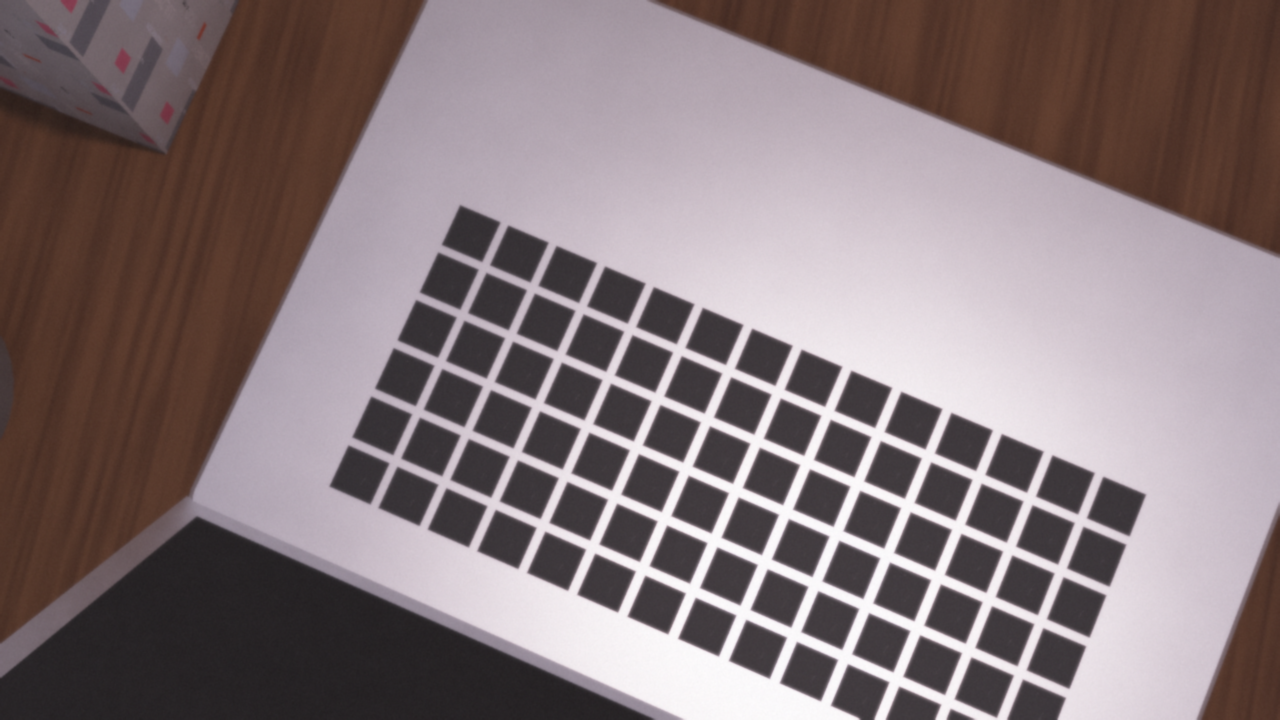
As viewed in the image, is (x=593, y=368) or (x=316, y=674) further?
(x=593, y=368)

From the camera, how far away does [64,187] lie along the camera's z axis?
0.723m

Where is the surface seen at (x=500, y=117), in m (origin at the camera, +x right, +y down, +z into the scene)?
(-0.051, -0.088, 0.712)

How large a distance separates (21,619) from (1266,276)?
458 millimetres

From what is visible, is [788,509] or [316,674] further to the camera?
[788,509]

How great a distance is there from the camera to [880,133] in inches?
27.86

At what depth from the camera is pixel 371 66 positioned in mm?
729

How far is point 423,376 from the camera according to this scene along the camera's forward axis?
69.4 centimetres

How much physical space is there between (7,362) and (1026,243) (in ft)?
1.210

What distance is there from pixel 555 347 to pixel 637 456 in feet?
0.160

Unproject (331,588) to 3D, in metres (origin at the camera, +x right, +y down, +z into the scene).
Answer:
(-0.105, 0.078, 0.666)

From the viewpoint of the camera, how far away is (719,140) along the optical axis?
708mm

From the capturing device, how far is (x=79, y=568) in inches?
27.45

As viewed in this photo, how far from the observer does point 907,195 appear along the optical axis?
0.703 m

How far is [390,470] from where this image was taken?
0.689 m

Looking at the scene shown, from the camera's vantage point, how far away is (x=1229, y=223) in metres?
0.711

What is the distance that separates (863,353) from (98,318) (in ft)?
0.910

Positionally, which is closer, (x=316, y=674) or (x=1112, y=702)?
(x=316, y=674)

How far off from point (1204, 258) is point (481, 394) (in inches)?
10.30

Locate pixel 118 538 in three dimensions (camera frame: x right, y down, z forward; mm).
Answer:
(-186, 64, 699)

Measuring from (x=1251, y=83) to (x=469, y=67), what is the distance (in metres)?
0.287
